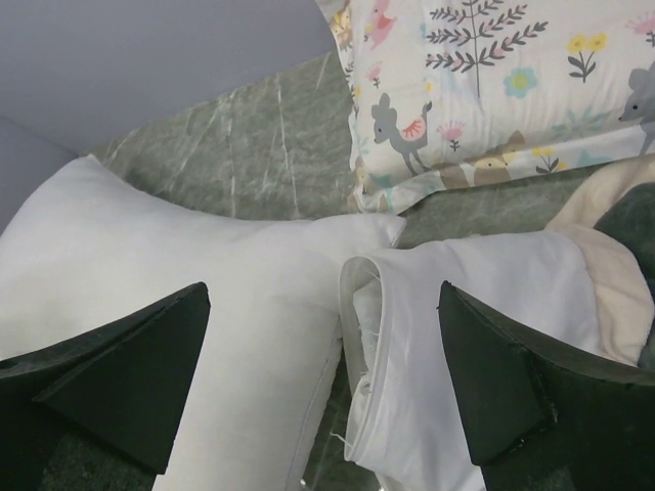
**Question:** Are the gripper fingertips closer than 20cm to the print pillow located at column 512, row 82?
**Answer:** no

